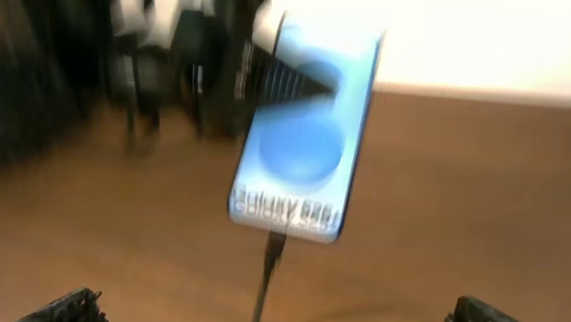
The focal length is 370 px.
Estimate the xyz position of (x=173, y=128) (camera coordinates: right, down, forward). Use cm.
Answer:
(-20.2, -5.8, 66.4)

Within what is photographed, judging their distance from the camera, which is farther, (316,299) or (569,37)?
(569,37)

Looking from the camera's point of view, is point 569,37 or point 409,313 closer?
point 409,313

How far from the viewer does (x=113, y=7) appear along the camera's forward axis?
23.3 centimetres

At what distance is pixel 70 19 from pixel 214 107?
9.9cm

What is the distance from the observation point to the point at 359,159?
22.10 inches

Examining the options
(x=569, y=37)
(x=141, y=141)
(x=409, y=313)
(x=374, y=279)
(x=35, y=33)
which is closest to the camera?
(x=35, y=33)

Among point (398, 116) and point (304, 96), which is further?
point (398, 116)

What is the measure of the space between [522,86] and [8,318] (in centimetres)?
84.3

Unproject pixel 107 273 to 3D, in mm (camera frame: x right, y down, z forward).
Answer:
(-254, 161, 511)

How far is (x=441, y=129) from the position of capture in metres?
0.570

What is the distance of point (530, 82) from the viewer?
59.4 cm

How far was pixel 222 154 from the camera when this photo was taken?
0.609m

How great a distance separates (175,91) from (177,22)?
0.136 ft

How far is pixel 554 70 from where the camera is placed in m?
0.566

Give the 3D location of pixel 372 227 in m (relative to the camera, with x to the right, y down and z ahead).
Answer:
(0.116, 0.089, 0.492)

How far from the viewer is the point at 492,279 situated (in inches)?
16.87

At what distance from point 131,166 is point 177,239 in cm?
18.1

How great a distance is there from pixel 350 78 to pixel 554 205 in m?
0.401

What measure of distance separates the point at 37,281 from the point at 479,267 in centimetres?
60.3

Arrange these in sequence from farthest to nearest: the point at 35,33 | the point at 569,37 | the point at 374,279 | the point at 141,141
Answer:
the point at 141,141
the point at 569,37
the point at 374,279
the point at 35,33

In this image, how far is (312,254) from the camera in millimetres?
482

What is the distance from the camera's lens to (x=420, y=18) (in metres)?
0.574
